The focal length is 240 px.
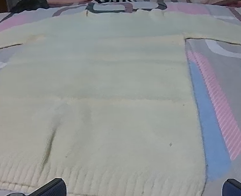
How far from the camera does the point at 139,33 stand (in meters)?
0.527

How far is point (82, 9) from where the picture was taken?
73.6 centimetres

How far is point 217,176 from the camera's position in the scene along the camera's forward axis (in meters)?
0.232

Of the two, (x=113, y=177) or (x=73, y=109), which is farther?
(x=73, y=109)

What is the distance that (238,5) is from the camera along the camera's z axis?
140.8cm

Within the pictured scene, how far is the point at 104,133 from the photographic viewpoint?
29.5 cm

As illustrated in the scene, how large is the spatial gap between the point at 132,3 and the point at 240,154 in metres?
0.632

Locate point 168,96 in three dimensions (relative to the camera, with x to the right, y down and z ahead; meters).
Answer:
(0.070, -0.003, 0.343)

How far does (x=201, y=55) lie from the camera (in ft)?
1.443

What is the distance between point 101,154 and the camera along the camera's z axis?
26.9 centimetres

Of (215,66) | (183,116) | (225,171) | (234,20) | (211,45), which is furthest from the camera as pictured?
(234,20)

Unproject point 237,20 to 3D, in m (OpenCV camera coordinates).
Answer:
(0.332, -0.235, 0.603)

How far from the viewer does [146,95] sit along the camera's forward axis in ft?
1.138

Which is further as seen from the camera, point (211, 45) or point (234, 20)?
point (234, 20)

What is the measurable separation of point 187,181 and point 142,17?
1.622ft

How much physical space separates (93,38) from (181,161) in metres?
0.364

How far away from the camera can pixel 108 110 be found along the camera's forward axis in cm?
32.7

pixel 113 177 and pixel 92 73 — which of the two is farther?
pixel 92 73

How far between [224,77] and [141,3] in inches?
18.45

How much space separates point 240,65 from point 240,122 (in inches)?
6.38

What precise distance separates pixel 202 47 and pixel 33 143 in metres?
0.370

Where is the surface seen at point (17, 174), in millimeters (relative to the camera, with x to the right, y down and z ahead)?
(-122, 85, 249)

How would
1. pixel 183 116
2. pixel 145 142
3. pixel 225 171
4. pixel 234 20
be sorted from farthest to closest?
pixel 234 20, pixel 183 116, pixel 145 142, pixel 225 171
